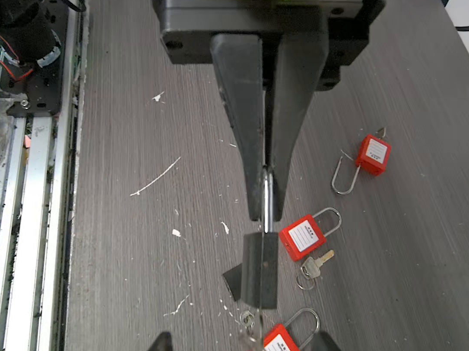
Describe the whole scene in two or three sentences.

A dark two-fingered gripper reaches down over a scuffed grey surface with a wood-like grain. Red padlocks with white labels lie on the right and near the bottom, with a key close to one of them. Silver rails and some dark equipment run along the left edge.

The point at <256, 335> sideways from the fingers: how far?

1.5 cm to the right

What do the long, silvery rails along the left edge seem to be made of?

Metal, probably aluminium

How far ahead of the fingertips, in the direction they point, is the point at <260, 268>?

roughly 3.2 cm

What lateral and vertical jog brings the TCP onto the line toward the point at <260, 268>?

0.8 cm to the right, 0.0 cm up

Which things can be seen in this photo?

Red padlocks, a key, a dark gripper, a dark grey surface, metal rails

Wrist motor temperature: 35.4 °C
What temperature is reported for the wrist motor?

35.4 °C

